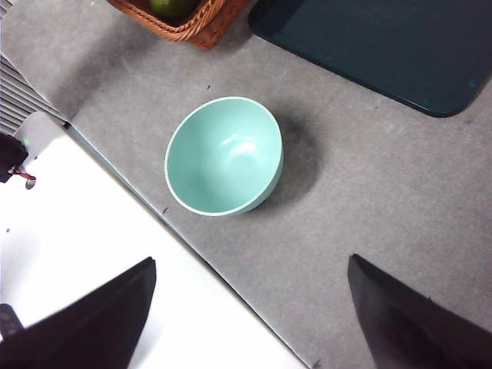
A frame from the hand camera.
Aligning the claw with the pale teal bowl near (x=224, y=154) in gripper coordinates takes 31 mm to the left and 36 mm down.
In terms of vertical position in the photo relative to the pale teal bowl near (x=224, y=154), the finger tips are further down.
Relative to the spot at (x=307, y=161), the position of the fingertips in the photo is lower.
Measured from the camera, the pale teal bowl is 383 mm away.
